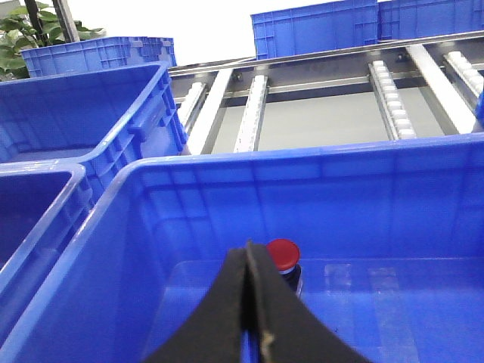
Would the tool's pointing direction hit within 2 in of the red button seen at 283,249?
No
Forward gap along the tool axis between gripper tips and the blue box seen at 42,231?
About 20.5 cm
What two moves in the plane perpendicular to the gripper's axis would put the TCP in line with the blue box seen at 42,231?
Left by 18.5 cm and down by 10.0 cm
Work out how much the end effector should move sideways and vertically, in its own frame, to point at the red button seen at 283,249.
Right by 4.0 cm and down by 13.9 cm
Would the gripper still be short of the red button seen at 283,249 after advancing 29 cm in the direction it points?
No
